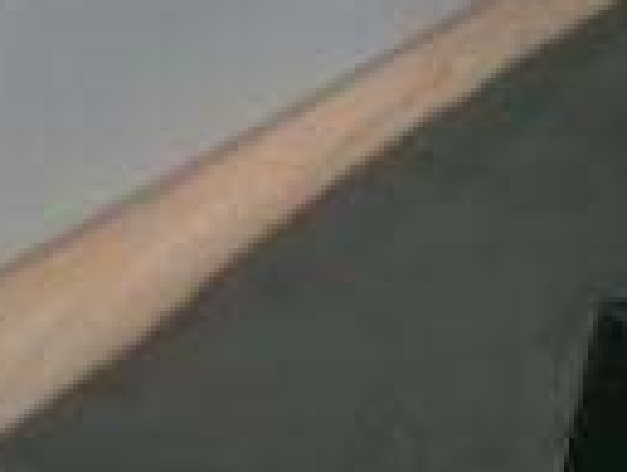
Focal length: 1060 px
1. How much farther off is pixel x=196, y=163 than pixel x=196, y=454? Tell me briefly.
Close to 7.3 centimeters.
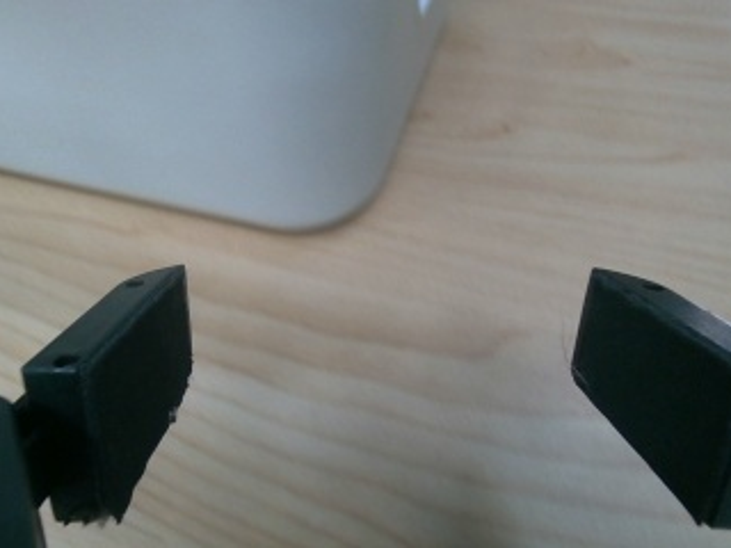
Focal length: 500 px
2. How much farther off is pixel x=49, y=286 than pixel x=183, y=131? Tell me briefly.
Close to 3.0 centimeters.
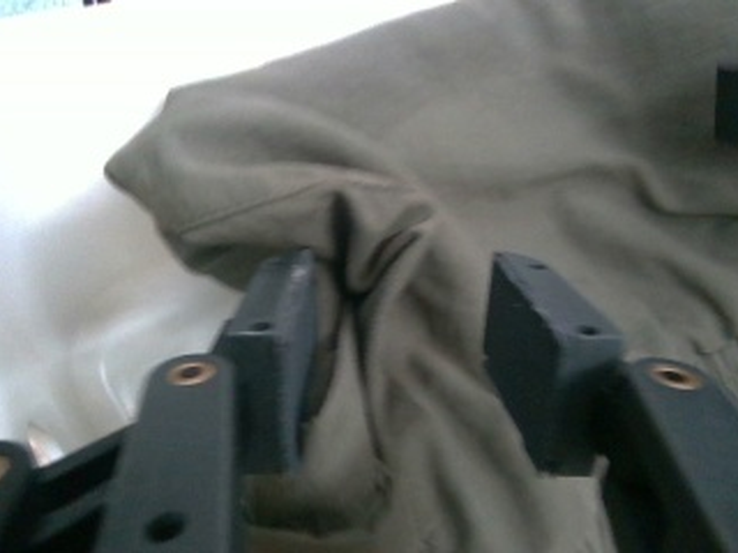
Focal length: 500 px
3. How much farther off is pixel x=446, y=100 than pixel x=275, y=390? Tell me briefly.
Close to 10.4 centimeters.
